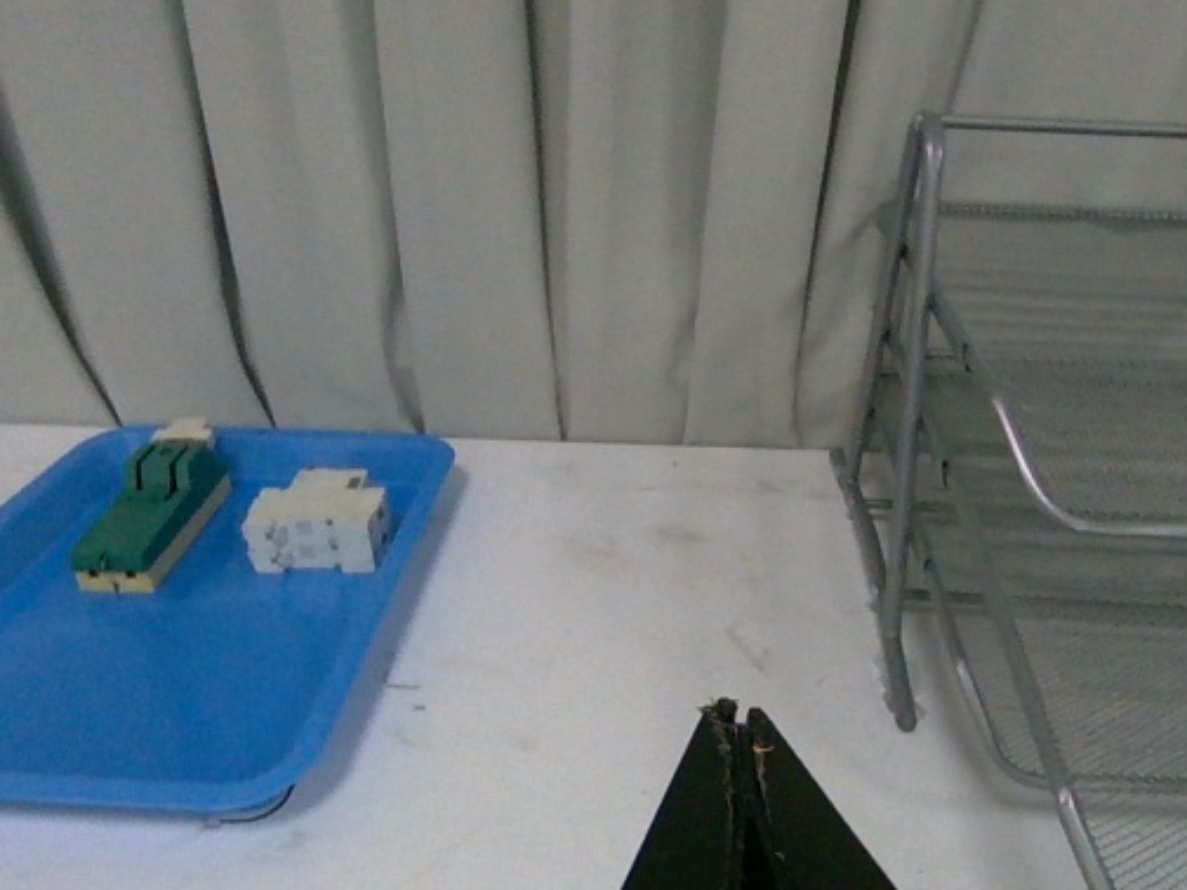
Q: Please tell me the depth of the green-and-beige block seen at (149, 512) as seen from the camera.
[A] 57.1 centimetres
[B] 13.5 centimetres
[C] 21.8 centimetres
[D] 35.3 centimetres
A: [A] 57.1 centimetres
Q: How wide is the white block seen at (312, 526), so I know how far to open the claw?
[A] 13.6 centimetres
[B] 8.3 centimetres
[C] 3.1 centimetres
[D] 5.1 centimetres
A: [B] 8.3 centimetres
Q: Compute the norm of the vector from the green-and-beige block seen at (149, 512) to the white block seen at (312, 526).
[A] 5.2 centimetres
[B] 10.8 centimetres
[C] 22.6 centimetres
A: [B] 10.8 centimetres
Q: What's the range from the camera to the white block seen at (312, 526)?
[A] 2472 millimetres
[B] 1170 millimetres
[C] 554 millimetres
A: [C] 554 millimetres
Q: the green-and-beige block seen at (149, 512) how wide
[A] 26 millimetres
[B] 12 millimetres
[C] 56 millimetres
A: [C] 56 millimetres
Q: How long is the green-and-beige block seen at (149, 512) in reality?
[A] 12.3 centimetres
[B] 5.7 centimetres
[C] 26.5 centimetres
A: [A] 12.3 centimetres
